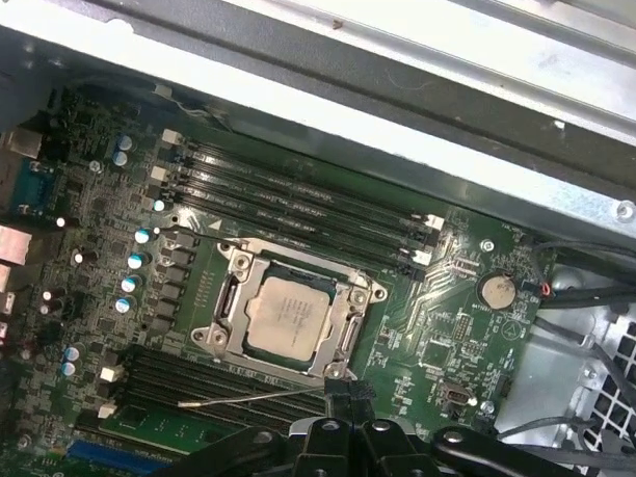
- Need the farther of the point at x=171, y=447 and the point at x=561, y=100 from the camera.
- The point at x=561, y=100, I'd say.
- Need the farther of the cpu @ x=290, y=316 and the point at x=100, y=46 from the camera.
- The cpu @ x=290, y=316, I'd say.
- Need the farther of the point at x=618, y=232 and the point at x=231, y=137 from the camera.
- The point at x=231, y=137, I'd say.
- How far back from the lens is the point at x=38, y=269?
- Estimated at 23.5 centimeters.
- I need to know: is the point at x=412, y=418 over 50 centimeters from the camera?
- no
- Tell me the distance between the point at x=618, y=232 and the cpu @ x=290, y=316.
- Best guess: 17.4 centimeters.
